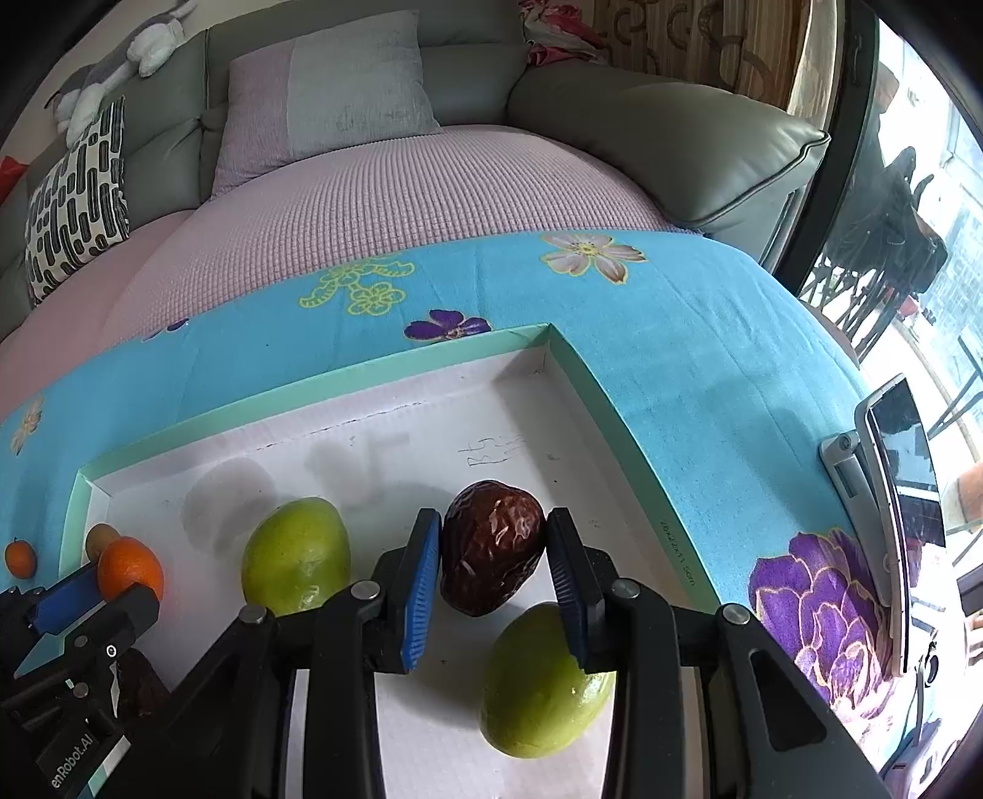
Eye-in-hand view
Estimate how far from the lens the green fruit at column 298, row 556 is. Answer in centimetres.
Approximately 10.1 centimetres.
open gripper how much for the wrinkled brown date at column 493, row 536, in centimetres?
Approximately 3.2 centimetres.
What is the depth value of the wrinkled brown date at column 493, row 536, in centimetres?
Approximately 10.8 centimetres.
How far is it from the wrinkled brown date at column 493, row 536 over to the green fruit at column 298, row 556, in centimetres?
Approximately 6.1 centimetres.
